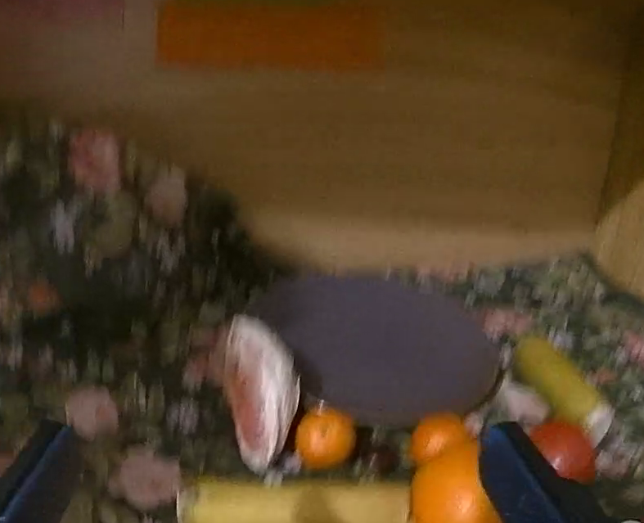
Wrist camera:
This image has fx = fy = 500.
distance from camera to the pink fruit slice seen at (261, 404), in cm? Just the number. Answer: 27.1
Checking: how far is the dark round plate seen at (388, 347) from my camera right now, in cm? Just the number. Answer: 37.7
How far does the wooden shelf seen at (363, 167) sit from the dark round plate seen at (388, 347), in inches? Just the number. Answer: 7.3
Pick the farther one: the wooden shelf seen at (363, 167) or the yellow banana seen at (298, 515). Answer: wooden shelf
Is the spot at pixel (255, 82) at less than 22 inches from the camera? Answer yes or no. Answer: Yes
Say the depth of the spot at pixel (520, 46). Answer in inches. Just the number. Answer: 18.0
